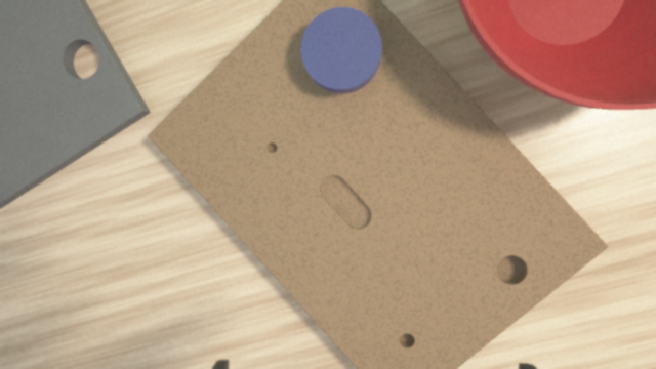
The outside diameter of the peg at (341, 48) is 4.1 centimeters.
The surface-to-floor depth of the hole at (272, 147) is 0.4 centimeters.
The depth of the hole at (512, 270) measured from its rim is 0.8 centimeters.
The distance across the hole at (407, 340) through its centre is 0.8 centimeters.
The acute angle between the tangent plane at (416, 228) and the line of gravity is 90°.
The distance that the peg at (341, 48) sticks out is 1.4 centimeters.
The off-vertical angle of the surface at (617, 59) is 46°.
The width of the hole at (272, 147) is 0.6 centimeters.
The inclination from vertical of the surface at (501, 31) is 46°.
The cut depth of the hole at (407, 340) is 0.7 centimeters.
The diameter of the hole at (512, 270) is 1.6 centimeters.
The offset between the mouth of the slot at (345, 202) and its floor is 0.3 centimeters.
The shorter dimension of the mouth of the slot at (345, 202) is 1.5 centimeters.
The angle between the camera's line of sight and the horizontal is 83°.
